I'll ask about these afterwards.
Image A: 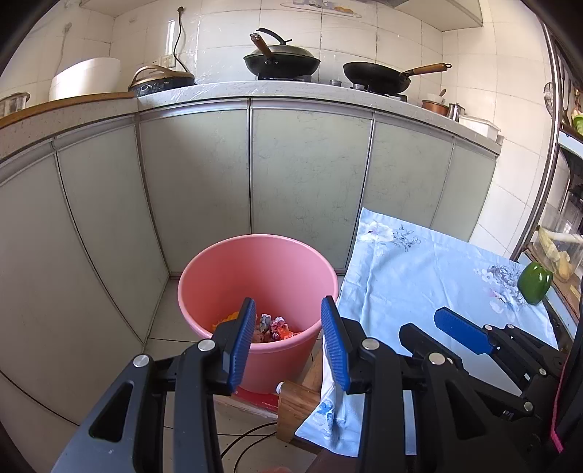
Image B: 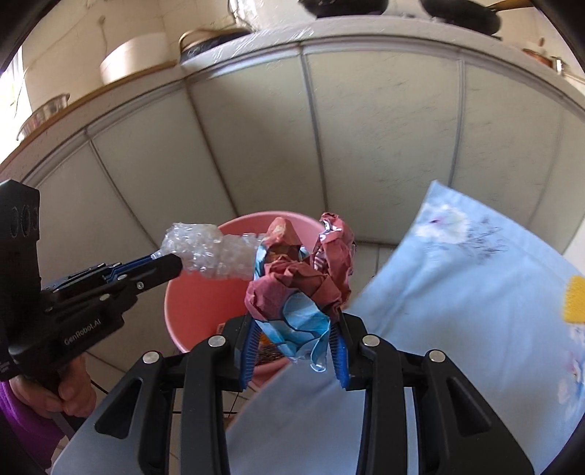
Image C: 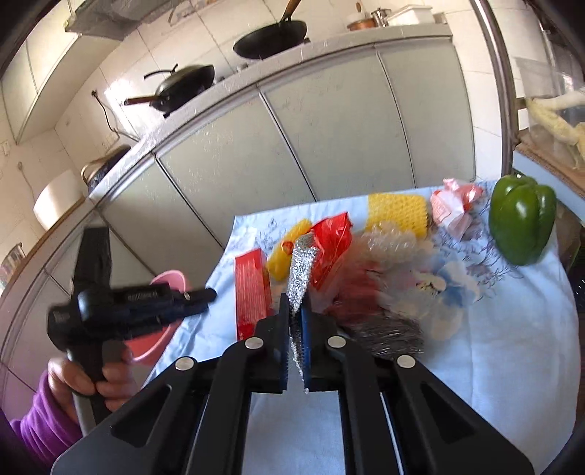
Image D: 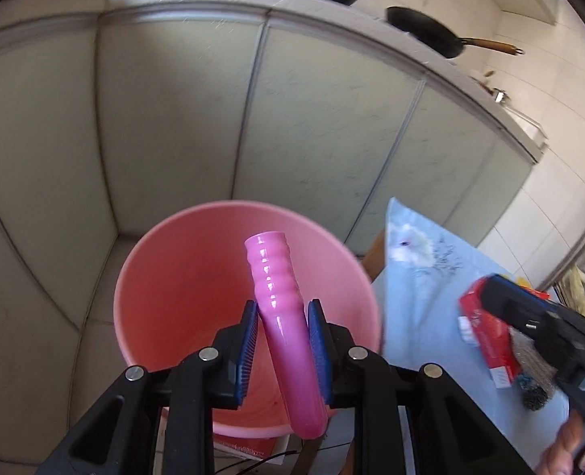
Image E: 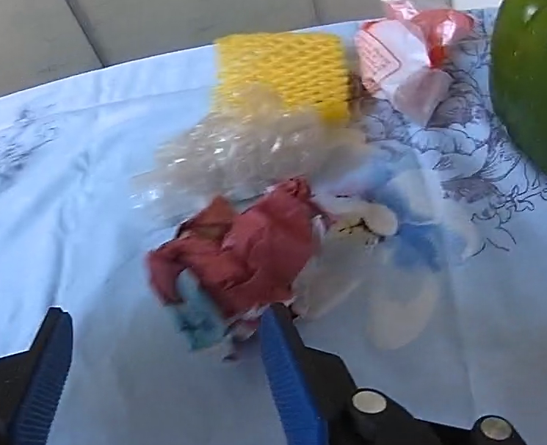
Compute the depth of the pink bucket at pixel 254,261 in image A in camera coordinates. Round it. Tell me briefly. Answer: 0.40 m or so.
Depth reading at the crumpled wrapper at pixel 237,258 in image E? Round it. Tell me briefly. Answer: The camera is 0.15 m from the crumpled wrapper at pixel 237,258 in image E.
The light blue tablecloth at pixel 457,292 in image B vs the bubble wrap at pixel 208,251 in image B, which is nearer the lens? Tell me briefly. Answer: Going with the bubble wrap.
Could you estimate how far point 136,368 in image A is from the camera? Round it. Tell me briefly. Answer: Somewhere near 0.06 m.
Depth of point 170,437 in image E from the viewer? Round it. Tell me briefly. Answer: Roughly 0.16 m.
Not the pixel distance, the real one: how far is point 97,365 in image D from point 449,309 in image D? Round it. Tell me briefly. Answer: Around 0.75 m.
